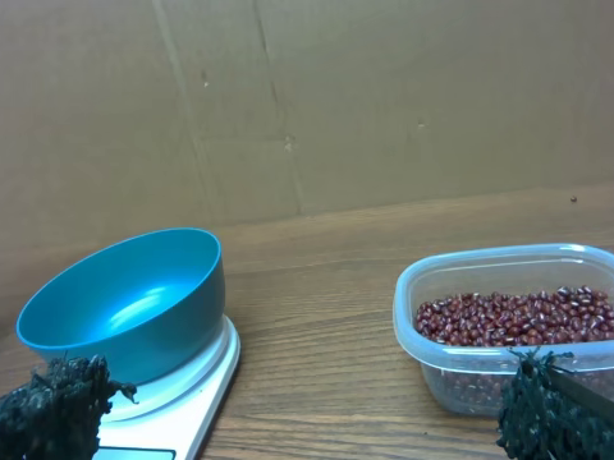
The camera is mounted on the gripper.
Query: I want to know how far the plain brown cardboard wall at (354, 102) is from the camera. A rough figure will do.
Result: 57 cm
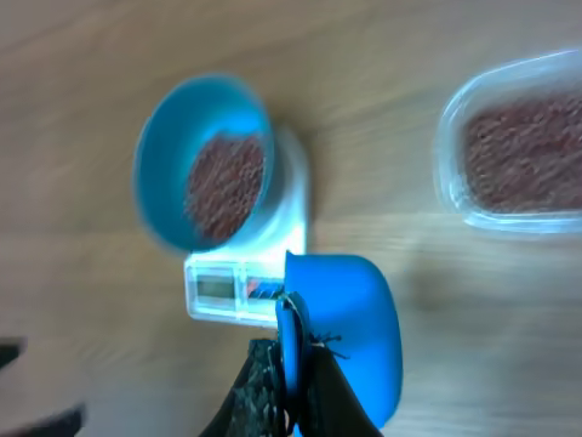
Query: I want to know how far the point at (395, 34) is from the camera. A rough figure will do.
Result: 39 cm
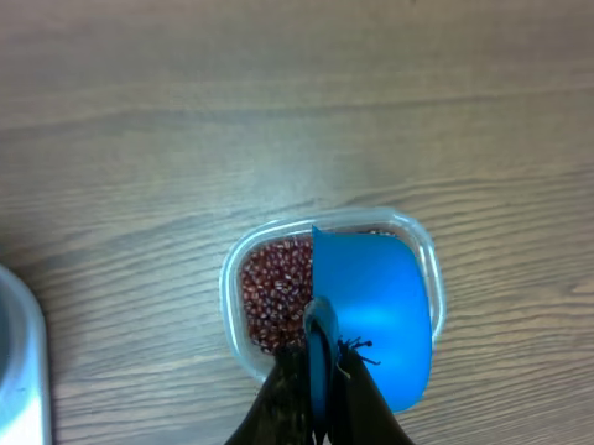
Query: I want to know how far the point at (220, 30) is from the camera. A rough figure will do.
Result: 38 cm
